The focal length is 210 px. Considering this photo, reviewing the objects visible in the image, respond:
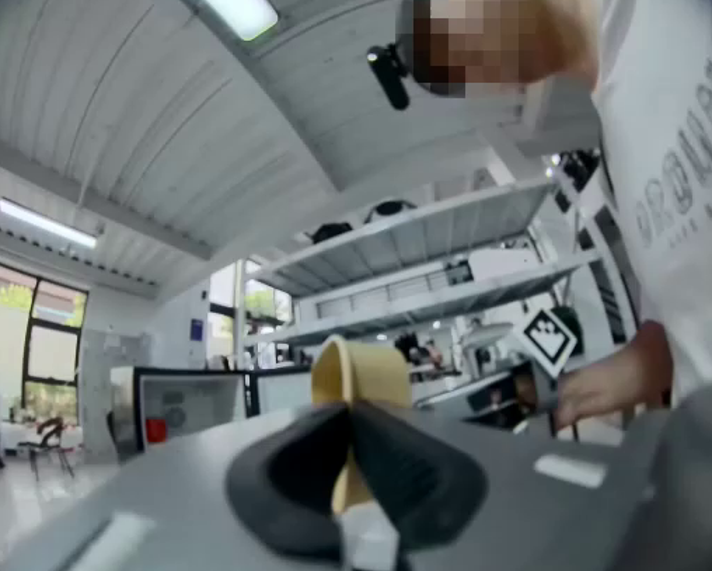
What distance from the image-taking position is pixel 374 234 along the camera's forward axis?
1.110m

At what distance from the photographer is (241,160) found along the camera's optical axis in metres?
1.522

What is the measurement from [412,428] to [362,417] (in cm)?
3.4

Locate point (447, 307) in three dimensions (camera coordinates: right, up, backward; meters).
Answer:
(0.494, -0.118, -1.087)

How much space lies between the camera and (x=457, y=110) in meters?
1.357

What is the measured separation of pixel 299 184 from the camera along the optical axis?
1918 mm

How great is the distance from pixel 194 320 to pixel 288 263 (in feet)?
13.114

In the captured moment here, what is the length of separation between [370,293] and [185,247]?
12.736ft

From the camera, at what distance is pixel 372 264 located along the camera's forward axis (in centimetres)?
143.6

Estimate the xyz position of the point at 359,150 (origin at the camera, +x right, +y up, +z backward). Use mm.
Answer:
(38, 1179, -1688)

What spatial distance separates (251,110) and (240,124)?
0.476ft

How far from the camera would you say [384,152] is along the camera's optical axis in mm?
1727

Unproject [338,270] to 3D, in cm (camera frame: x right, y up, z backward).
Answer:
(-11.9, 10.6, -144.0)

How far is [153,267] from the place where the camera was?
2.551m

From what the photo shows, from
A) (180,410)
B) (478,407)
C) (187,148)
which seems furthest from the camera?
(187,148)

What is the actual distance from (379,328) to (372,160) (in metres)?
1.496

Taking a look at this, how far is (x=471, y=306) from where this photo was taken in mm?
1147

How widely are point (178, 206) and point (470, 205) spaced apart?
2.574 metres

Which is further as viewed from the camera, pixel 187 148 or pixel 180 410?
pixel 187 148

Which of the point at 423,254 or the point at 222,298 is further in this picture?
the point at 222,298

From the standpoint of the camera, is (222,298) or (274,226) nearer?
(274,226)

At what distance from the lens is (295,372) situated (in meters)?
0.758

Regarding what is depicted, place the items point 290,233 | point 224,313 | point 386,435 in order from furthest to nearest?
point 224,313 > point 290,233 > point 386,435
